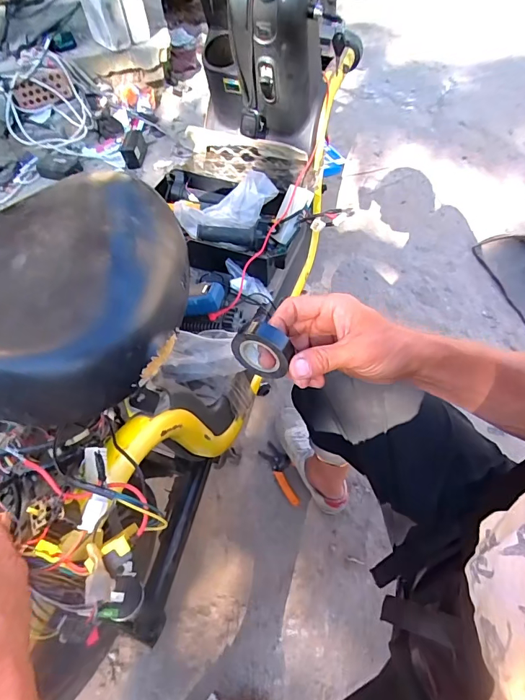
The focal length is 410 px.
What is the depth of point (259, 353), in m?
0.353
